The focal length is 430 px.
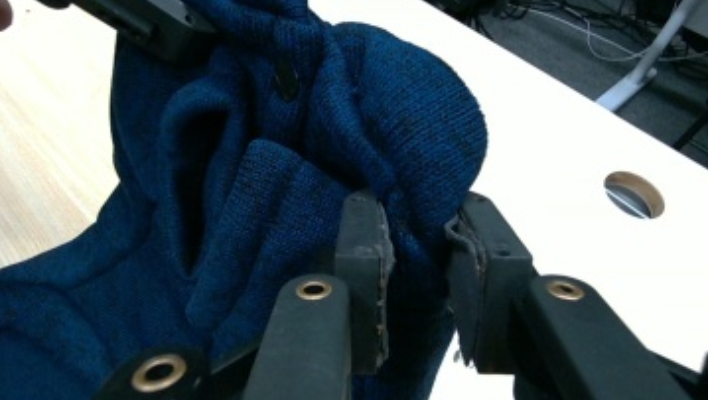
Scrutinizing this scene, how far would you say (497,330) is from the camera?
0.075 m

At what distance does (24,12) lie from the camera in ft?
1.413

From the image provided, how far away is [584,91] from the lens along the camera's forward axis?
1.496 m

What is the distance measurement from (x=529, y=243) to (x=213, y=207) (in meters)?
0.244

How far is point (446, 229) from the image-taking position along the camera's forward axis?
0.288ft

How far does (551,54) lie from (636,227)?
152.5cm

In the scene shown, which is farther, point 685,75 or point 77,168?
point 685,75

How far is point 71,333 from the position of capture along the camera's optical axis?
0.233m

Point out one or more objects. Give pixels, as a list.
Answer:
- blue knit [284, 146]

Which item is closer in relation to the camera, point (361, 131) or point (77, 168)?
point (361, 131)

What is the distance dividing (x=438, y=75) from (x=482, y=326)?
5.3 centimetres

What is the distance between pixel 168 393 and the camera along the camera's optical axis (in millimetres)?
54

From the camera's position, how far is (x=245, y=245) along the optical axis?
0.109 m

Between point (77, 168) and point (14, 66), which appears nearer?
point (77, 168)

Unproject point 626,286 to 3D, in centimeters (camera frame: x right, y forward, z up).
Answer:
(19.3, 29.3, -6.2)

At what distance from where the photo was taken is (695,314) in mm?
284

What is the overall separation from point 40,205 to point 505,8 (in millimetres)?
1878

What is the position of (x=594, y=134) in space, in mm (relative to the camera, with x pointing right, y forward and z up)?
(224, 386, 61)
